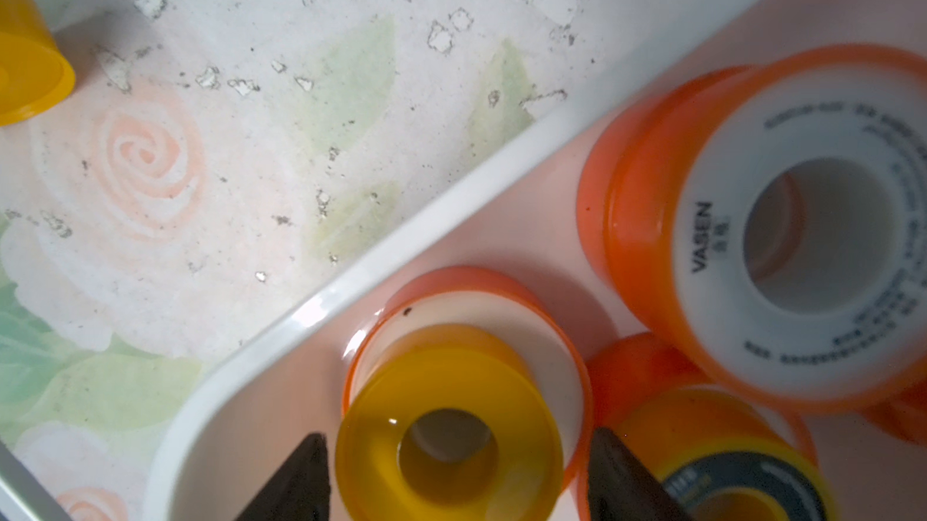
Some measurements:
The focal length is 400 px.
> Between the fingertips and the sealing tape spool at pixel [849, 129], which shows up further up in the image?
The sealing tape spool at pixel [849, 129]
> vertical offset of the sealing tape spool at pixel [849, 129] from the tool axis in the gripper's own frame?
Up: 68 millimetres
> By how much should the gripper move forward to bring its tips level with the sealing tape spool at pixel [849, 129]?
13 millimetres
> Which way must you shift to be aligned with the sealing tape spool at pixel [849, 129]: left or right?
Right
